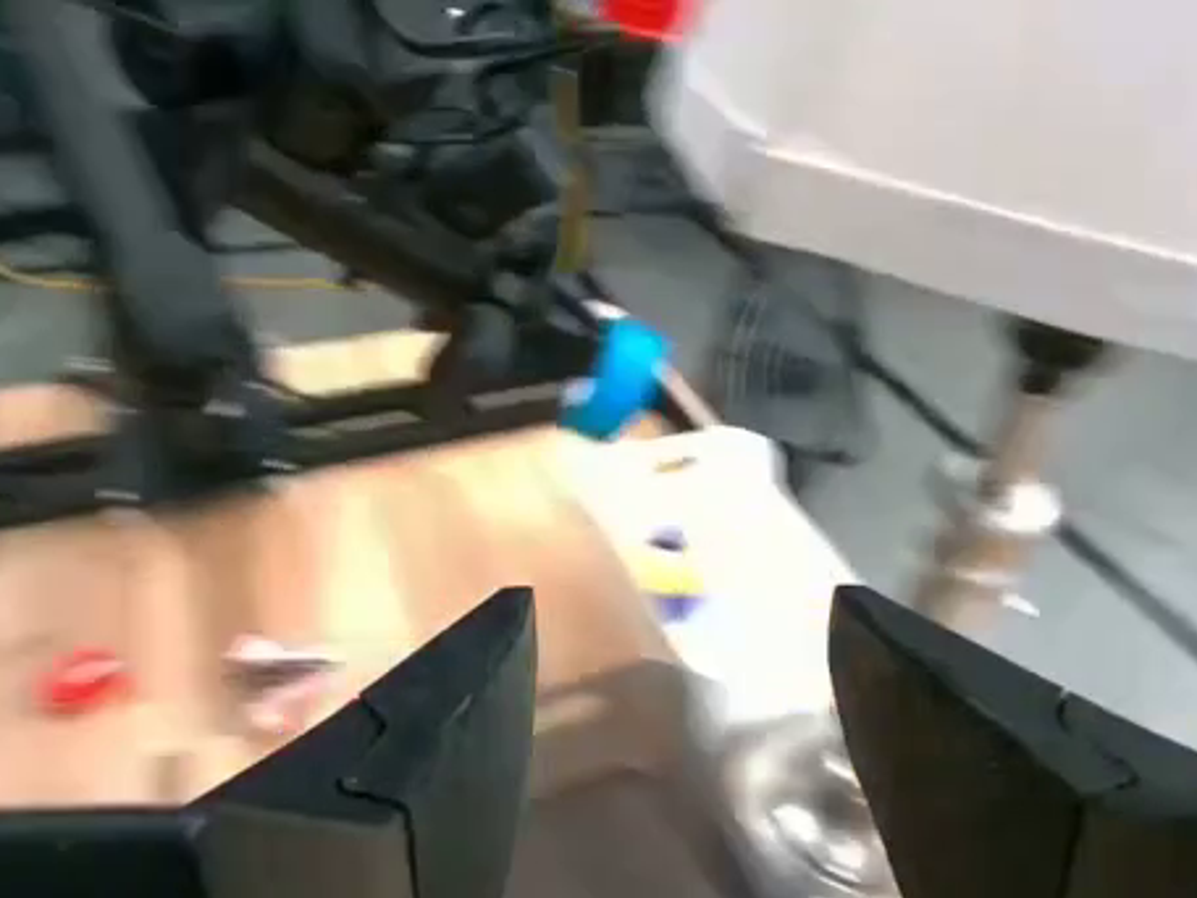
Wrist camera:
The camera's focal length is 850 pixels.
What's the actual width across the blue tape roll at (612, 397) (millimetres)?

36 millimetres

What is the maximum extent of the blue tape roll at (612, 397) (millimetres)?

64 millimetres

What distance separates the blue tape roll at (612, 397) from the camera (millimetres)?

437 millimetres

